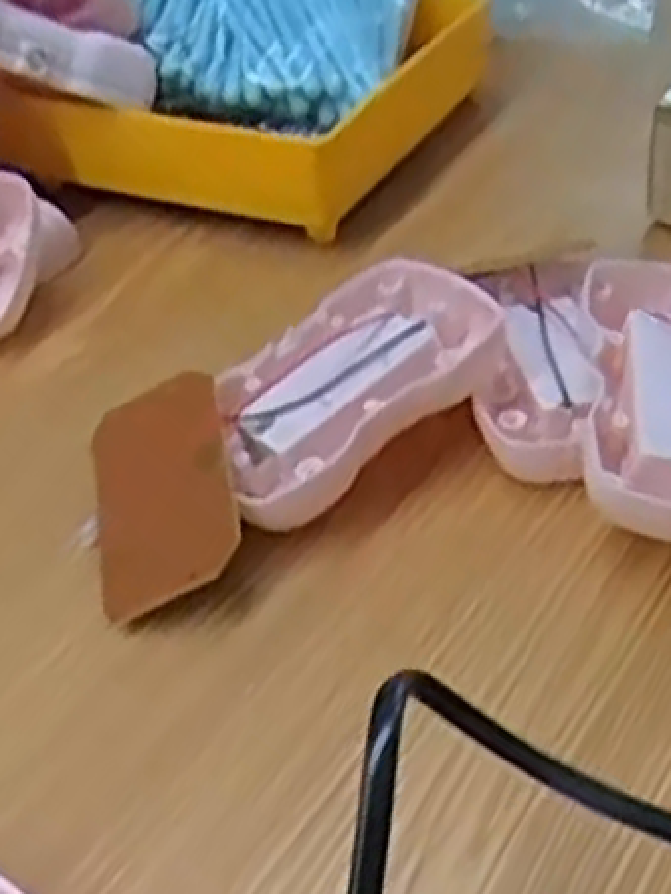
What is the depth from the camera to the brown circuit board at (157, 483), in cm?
34.8
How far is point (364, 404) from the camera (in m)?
0.361
